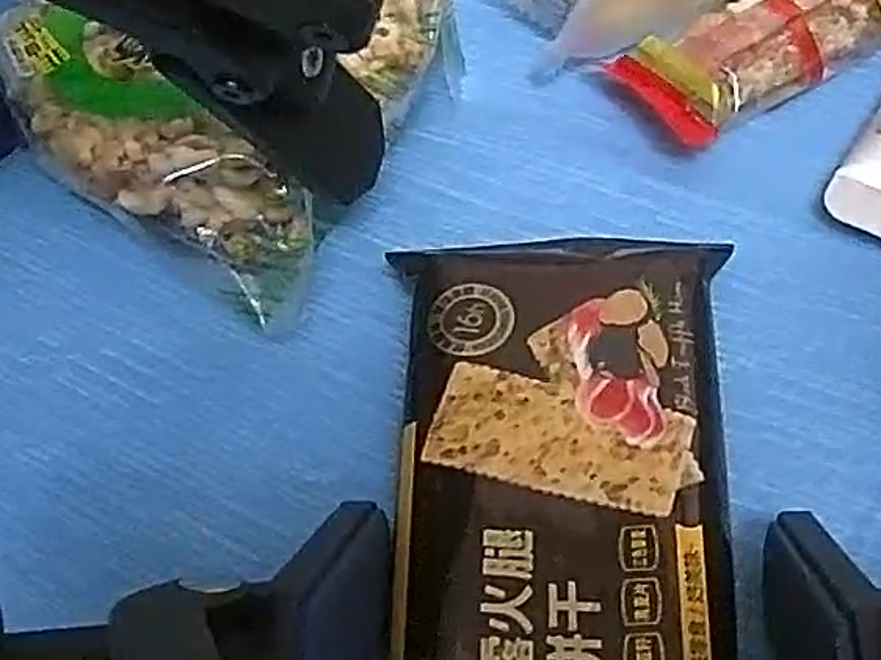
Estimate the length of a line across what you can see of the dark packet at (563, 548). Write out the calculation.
True span ≈ 3.8 cm
Endpoints: (398, 548), (728, 548)
Apparent span = 728 - 398 = 330 px
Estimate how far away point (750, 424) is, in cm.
18.4
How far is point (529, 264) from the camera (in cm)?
15.5
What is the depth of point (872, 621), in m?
0.098
